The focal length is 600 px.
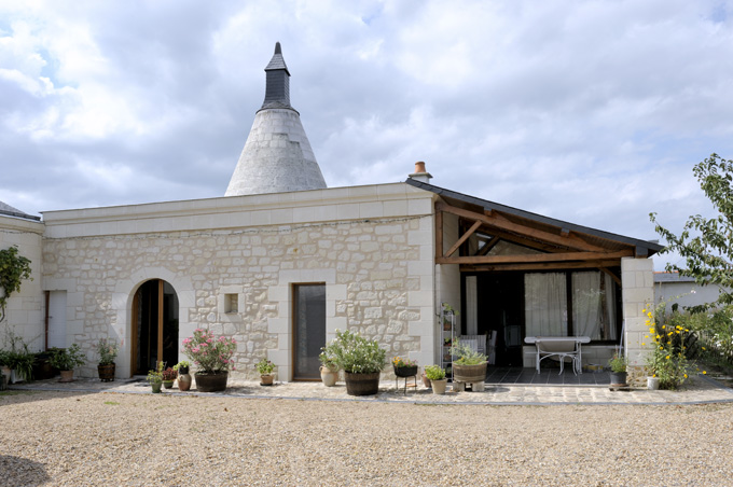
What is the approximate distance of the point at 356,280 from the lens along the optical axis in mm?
9117

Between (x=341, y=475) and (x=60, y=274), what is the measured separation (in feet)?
27.2

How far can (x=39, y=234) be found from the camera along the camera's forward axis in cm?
1077

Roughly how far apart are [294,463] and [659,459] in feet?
9.28

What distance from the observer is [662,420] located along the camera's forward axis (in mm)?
6004

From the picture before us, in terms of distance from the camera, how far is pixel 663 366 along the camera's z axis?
782cm

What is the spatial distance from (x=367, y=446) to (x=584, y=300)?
6.89m

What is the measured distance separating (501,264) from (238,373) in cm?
483

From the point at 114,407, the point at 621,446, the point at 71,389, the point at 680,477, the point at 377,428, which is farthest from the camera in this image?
the point at 71,389

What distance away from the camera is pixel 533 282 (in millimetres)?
11109

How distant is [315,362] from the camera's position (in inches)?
373

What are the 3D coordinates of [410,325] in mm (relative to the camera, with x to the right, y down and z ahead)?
(645, 1218, 8828)

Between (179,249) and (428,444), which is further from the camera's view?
(179,249)

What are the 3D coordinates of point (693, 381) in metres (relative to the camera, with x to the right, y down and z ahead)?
(4.66, 1.97, 8.52)

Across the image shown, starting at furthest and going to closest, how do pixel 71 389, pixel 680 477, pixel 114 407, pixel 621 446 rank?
1. pixel 71 389
2. pixel 114 407
3. pixel 621 446
4. pixel 680 477

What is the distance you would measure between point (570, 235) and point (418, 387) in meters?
3.09

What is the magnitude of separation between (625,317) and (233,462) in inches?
227

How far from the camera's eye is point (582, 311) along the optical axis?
10758mm

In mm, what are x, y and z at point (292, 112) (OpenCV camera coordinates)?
(-1740, -3087, 14094)

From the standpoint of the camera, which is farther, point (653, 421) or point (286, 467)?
point (653, 421)

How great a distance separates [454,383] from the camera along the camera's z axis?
820cm

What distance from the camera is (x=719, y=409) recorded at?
649 centimetres

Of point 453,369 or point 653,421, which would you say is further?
point 453,369
